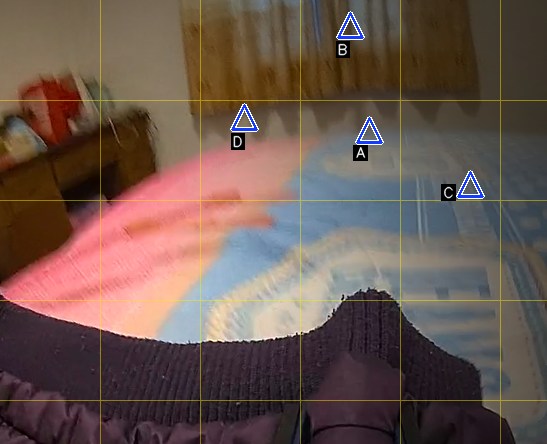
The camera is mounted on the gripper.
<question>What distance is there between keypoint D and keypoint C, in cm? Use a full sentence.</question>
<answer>The real-world distance between keypoint D and keypoint C is approximately 166 cm.</answer>
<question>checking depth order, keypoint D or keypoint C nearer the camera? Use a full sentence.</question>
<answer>In the depth comparison of keypoint D and keypoint C, the closer one is keypoint C.</answer>
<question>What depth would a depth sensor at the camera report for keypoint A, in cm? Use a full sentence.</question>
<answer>Keypoint A lies at roughly 196 cm from the camera.</answer>
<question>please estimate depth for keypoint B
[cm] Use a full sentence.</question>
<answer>From the viewpoint of this photo, keypoint B is 174 cm away.</answer>
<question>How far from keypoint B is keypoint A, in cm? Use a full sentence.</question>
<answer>Taking depth into account, keypoint A and keypoint B are 55 cm apart.</answer>
